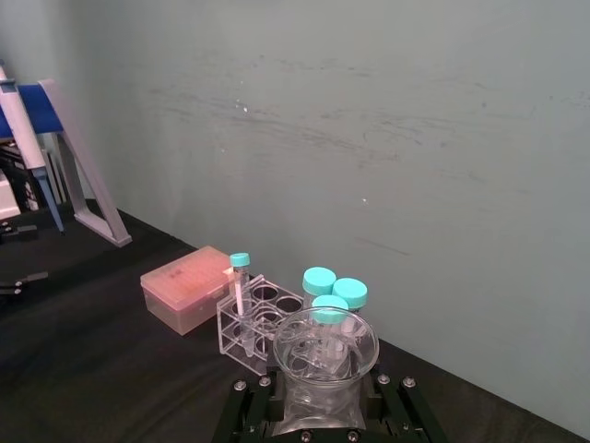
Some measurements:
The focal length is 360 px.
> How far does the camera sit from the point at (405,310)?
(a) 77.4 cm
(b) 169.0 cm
a
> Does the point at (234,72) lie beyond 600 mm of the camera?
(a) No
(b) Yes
b
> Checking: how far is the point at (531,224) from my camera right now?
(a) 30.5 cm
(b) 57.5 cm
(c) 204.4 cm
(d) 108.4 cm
b
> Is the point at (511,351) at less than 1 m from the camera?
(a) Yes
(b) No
a
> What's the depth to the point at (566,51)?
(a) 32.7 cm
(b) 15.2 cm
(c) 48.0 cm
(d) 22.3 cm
c
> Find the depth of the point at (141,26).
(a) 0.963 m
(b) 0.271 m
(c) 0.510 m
a
